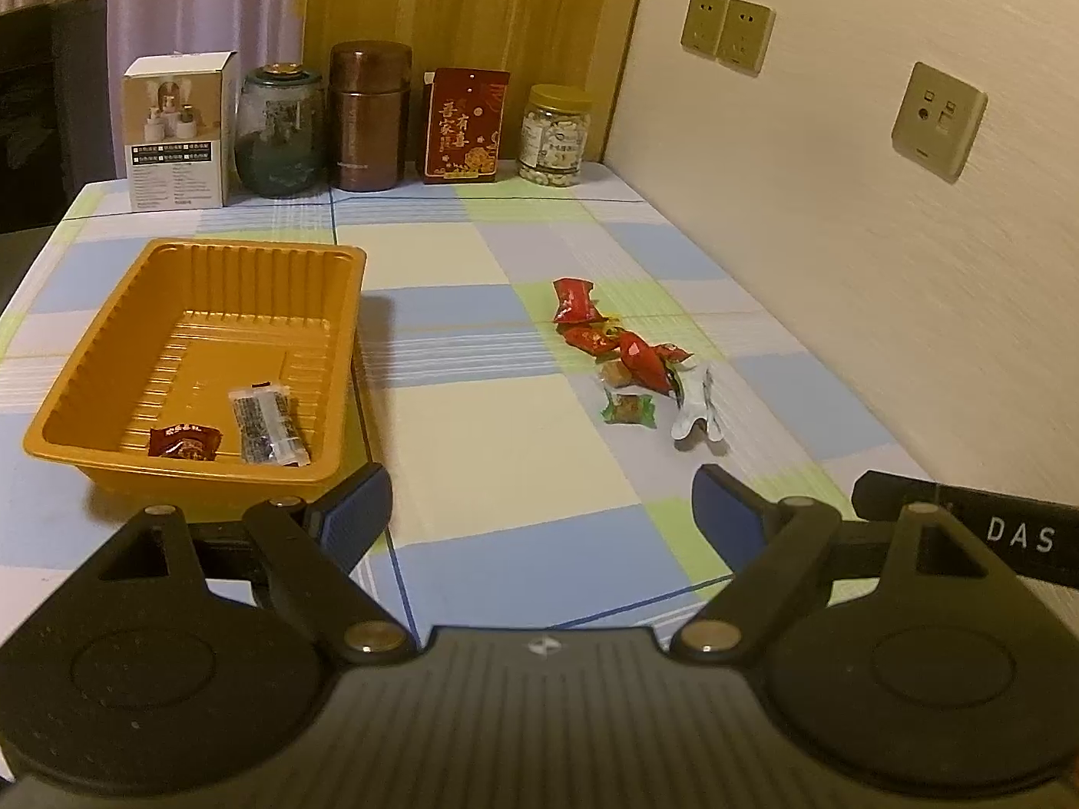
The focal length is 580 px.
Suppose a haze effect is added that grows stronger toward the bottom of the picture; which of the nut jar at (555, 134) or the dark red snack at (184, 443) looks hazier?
the dark red snack
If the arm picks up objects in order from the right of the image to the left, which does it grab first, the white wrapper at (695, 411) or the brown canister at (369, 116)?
the white wrapper
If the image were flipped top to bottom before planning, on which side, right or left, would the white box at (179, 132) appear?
left
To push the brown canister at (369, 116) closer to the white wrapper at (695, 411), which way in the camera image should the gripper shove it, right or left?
right
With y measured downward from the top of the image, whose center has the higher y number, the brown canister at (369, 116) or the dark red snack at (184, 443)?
the dark red snack
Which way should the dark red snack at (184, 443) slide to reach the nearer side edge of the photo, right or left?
left
